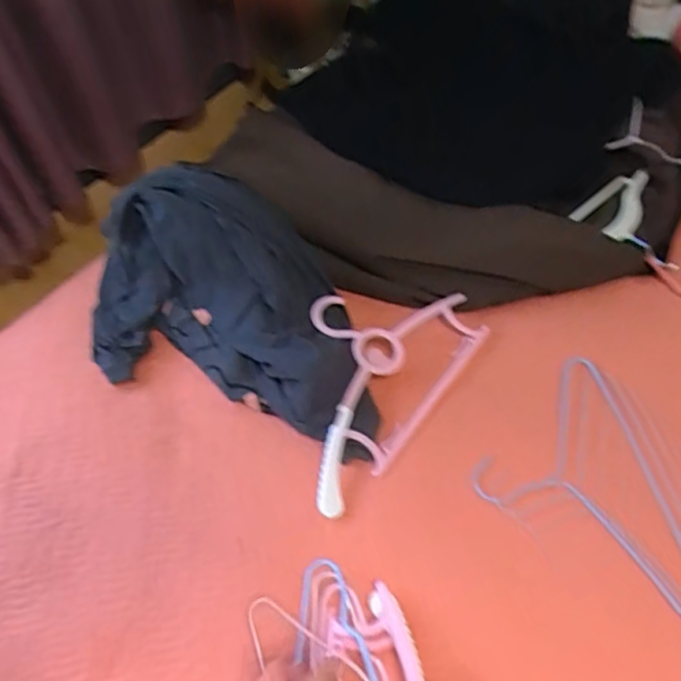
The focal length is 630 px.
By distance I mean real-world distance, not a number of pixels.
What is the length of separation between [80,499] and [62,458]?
2.23 inches

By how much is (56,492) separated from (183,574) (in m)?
0.17

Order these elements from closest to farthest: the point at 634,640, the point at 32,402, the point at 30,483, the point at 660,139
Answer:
the point at 634,640, the point at 30,483, the point at 32,402, the point at 660,139

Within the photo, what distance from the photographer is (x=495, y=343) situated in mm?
731

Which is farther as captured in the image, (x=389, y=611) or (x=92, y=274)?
(x=92, y=274)

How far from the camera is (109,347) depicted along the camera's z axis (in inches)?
28.60

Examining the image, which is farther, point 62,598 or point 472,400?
point 472,400

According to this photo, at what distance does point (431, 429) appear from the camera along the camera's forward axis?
2.167 ft

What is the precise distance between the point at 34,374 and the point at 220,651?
398 millimetres

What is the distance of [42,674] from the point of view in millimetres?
555

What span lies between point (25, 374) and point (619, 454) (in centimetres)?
67.0

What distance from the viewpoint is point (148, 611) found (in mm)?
577

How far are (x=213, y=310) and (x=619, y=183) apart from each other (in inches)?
21.02

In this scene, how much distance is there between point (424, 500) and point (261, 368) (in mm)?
222

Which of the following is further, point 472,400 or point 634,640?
point 472,400

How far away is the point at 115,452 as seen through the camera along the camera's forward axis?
670 millimetres

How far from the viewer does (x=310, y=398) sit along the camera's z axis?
2.126ft

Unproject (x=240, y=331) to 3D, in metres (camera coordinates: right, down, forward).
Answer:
(-0.115, -0.010, 0.722)

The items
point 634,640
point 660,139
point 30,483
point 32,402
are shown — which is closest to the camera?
point 634,640

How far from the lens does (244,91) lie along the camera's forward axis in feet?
5.81

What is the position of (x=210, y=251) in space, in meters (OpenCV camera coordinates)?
(-0.152, -0.104, 0.730)

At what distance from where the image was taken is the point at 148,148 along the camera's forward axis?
163.6 cm

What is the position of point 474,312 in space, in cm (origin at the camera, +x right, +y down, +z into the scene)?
(16.3, -3.4, 75.8)
